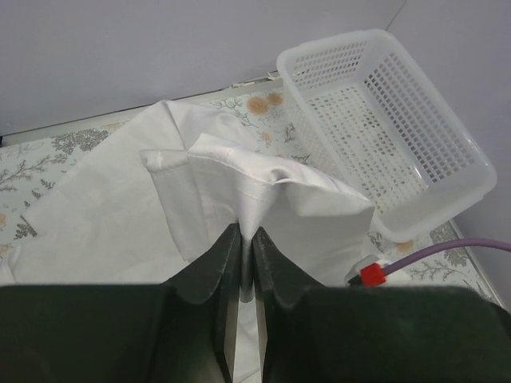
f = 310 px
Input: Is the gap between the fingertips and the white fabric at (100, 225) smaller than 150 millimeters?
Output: no
